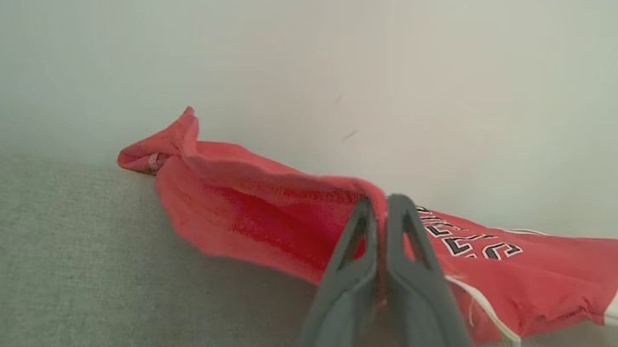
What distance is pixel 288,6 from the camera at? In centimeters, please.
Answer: Estimated at 37.5 cm.
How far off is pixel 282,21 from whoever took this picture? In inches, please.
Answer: Depth: 15.0 in.
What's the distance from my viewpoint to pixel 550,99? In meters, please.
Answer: Depth: 0.500 m.
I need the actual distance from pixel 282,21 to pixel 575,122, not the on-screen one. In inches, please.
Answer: 17.1 in
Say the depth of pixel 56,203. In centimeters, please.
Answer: 22.0 cm from the camera.
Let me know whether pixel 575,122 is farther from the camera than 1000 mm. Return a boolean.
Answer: false
